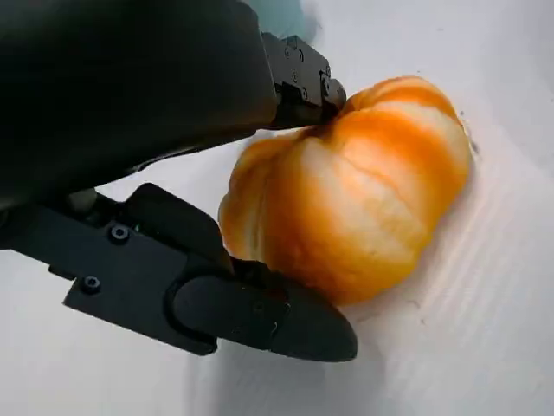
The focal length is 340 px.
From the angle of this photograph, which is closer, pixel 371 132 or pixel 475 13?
pixel 371 132

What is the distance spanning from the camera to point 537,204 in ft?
0.361

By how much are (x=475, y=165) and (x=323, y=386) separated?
3.97 inches

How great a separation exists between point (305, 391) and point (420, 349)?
45mm

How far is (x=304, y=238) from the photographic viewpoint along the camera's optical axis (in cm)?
10.5

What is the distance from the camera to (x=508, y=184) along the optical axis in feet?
0.389

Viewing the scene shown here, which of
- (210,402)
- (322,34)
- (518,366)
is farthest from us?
(322,34)

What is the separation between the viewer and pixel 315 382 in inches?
4.97

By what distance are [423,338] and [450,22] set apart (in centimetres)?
15.4

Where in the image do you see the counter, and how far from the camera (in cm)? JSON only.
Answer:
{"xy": [485, 329], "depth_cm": 10.3}

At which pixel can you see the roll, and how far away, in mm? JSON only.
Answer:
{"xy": [355, 191], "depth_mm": 102}

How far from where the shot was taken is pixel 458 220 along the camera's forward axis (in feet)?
0.404

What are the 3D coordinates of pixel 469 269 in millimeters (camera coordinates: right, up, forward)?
(63, -20, 113)

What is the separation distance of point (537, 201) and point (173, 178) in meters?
0.227

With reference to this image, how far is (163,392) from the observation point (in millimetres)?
168

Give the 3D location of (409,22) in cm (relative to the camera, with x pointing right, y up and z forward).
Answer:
(7.1, 10.5, 18.8)

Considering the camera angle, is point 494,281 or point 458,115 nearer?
point 494,281

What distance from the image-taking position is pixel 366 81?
0.610ft

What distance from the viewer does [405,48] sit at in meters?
0.181
